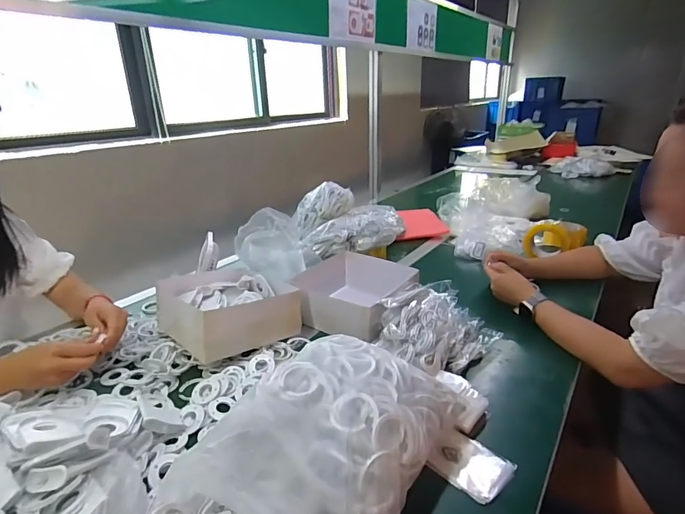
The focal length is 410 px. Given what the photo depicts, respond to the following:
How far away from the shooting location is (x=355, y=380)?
49.9cm

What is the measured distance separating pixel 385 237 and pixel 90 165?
1.330m

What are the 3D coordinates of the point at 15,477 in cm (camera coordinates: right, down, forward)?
(-34.6, 23.3, 43.0)

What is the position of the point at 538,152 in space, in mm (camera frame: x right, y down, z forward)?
(1186, -636, 2470)

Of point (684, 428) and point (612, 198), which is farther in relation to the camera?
point (612, 198)

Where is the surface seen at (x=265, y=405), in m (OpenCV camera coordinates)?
(-0.090, 0.173, 0.475)

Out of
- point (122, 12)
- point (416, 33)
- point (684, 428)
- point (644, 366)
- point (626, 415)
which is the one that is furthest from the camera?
point (416, 33)

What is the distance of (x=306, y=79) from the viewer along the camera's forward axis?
2.580 meters

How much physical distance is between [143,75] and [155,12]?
65.8cm

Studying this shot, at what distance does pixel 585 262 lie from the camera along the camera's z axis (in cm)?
99.3

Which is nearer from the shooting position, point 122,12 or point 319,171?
point 122,12

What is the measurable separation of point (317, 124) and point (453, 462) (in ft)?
8.089

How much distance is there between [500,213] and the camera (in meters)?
1.444

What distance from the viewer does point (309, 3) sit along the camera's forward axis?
126.6 centimetres

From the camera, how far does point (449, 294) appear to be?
2.582 feet

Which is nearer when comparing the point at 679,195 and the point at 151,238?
the point at 679,195

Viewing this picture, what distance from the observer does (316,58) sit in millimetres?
2563

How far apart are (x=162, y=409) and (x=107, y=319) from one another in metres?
0.218

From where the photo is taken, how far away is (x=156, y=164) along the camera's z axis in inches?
75.39

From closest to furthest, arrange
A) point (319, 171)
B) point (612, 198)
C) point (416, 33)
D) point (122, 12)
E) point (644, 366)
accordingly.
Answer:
1. point (644, 366)
2. point (122, 12)
3. point (416, 33)
4. point (612, 198)
5. point (319, 171)

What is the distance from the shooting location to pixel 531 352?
2.605 ft

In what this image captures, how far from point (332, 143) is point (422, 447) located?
263.0cm

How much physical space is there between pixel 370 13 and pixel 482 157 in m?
1.339
